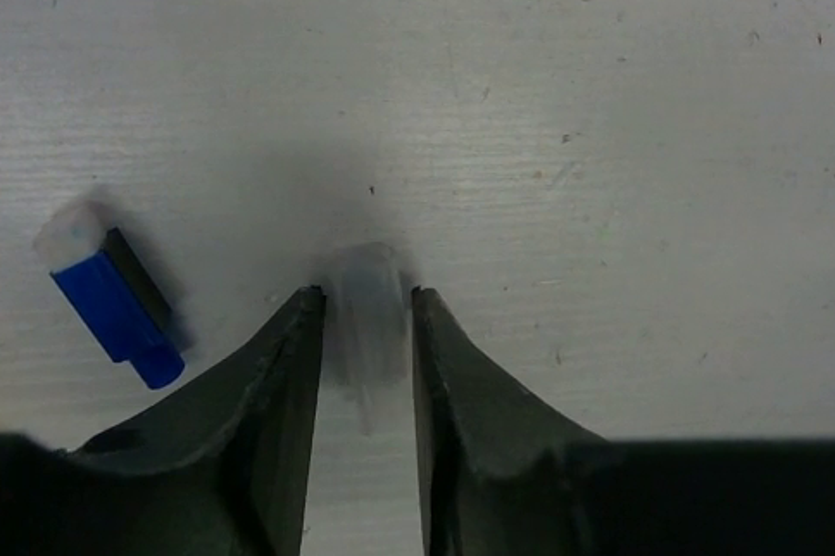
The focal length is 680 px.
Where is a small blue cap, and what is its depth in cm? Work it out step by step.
Position in the image: (97, 289)
Opposite edges: (97, 338), (143, 305)
Span in pixels = √((143 - 97)² + (338 - 305)²) = 57 px
Physical span ≈ 1.1 cm
Distance = focal length × physical span / span in pixels = 680 × 1.1 / 57 = 13.1 cm
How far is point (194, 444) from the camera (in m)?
0.070
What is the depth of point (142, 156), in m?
0.134
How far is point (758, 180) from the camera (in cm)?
16.3
